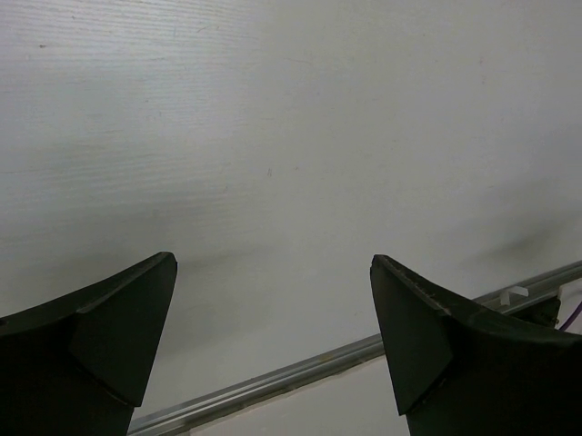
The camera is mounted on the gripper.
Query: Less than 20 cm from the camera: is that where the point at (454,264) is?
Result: no
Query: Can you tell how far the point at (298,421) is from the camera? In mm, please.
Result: Looks like 394 mm.
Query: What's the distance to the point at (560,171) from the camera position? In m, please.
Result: Approximately 0.492 m.
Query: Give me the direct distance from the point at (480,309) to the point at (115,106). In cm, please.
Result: That's roughly 24.0 cm.
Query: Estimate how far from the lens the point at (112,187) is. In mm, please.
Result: The point at (112,187) sits about 249 mm away.
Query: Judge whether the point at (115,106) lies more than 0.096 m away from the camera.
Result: yes
